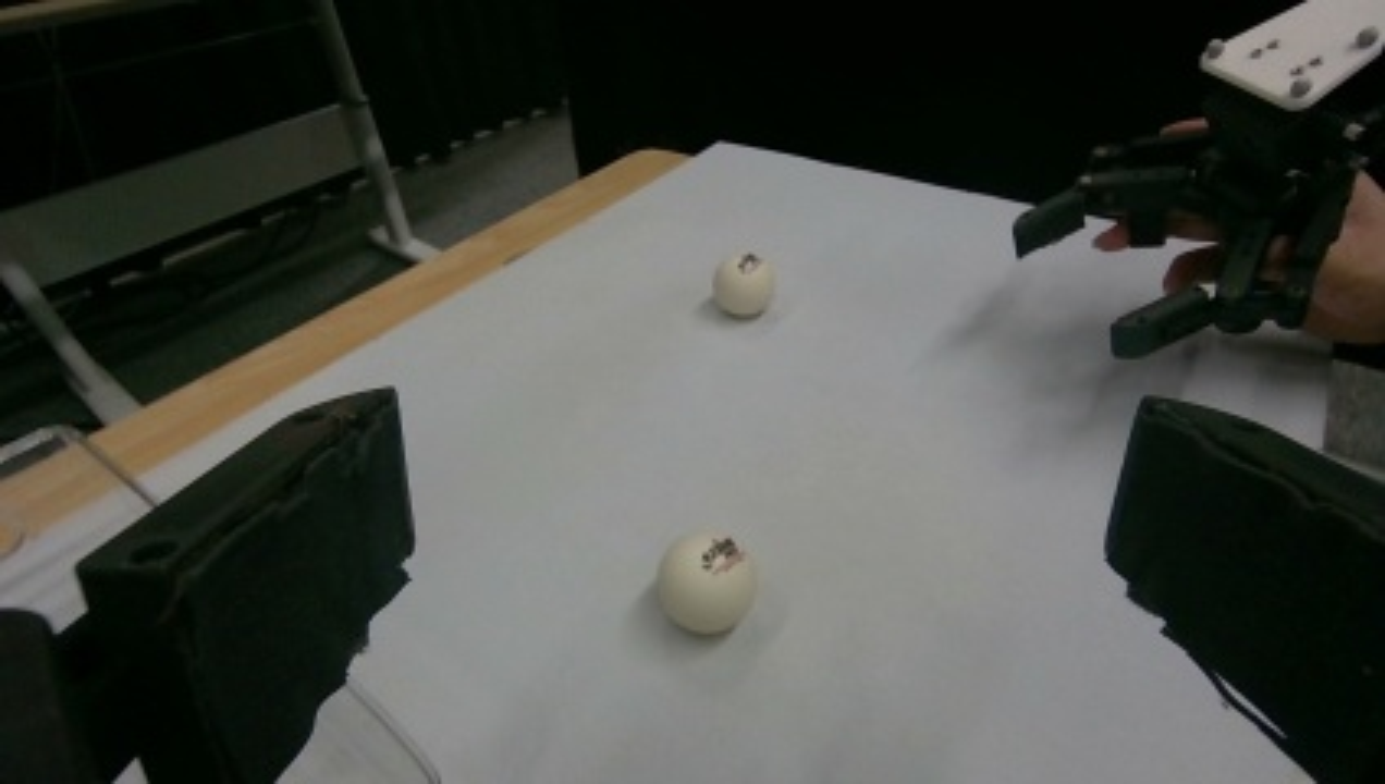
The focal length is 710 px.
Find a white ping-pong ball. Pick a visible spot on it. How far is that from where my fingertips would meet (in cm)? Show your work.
Where the fingertips would meet: at (752, 439), depth ≈ 11.4 cm
White ping-pong ball: at (743, 282), depth ≈ 44.2 cm
Ahead = object depth - fingertip depth = 44.2 - 11.4 = 32.8 cm
Right of the fingertips ≈ 2.2 cm
Down from the fingertips ≈ -7.6 cm
Total distance = √(ahead² + right² + down²) = √(32.8² + 2.2² + (-7.6)²) = 33.7 cm
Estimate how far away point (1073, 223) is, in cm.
37.7
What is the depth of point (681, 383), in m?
0.416
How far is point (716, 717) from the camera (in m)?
0.264
